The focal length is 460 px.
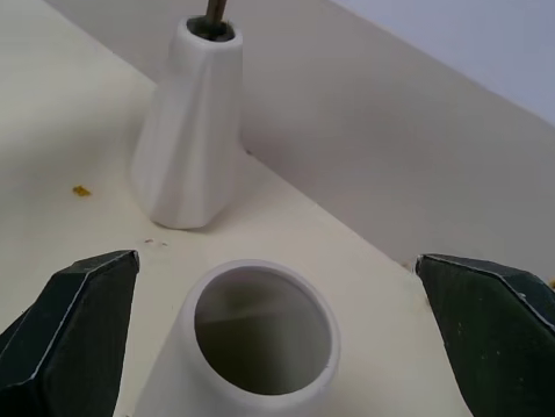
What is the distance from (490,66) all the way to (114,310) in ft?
2.17

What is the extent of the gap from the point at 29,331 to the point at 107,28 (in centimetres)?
52.4

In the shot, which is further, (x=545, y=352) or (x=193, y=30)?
(x=193, y=30)

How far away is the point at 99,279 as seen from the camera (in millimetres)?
76

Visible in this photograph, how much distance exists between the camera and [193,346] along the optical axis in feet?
0.47

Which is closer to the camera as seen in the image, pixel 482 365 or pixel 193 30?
pixel 482 365

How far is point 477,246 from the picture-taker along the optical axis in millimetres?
445

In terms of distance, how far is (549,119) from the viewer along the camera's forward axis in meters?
0.62

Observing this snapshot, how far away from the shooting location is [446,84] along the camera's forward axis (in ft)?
2.16

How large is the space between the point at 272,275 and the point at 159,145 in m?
0.16

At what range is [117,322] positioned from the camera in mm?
87

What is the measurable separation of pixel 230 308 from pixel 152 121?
167mm

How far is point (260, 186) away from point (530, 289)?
13.50 inches

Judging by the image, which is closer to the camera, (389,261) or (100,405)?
(100,405)

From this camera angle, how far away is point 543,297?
7.3 centimetres

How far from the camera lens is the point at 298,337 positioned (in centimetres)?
17.8

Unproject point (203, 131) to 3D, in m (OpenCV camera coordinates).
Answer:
(-0.047, -0.049, 0.290)

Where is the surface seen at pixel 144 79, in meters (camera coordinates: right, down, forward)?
(-0.136, -0.133, 0.466)

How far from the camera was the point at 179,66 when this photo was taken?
10.53 inches

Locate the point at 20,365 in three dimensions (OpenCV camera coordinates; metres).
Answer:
(-0.034, 0.021, 0.057)

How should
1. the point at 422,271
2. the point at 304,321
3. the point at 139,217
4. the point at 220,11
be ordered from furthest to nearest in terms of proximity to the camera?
1. the point at 139,217
2. the point at 220,11
3. the point at 304,321
4. the point at 422,271

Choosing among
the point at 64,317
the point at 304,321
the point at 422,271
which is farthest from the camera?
the point at 304,321

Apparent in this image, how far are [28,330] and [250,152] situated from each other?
0.39 meters
